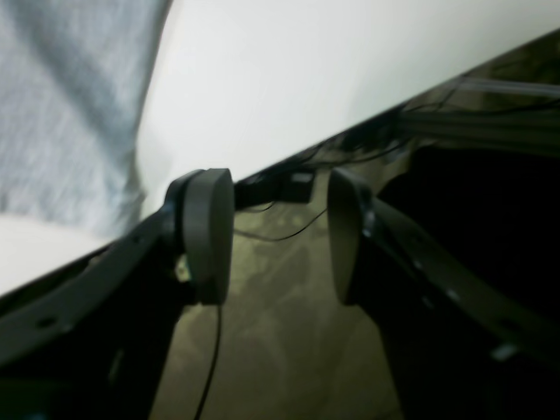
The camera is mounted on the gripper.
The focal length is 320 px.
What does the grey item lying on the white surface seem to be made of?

Soft fabric

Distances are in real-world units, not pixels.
How far would I have to move to get from pixel x=209, y=196 to pixel x=69, y=56 in a straight line? Tell me briefly.

Around 10.5 centimetres, point to point.

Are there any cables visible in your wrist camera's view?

Yes, dark cables.

How far do you reckon pixel x=49, y=184 is from the spot at x=29, y=106? Tell me briefly.

Just about 3.4 centimetres.

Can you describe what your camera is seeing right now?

I see my two dark gripper fingers near the edge of a white tabletop with a grey piece of cloth on it, and a floor with dark cables below.

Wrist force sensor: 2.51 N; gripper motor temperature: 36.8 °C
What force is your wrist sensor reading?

2.51 N

From the viewpoint of this shot, is the spot at x=29, y=106 under 7 centimetres away?

No

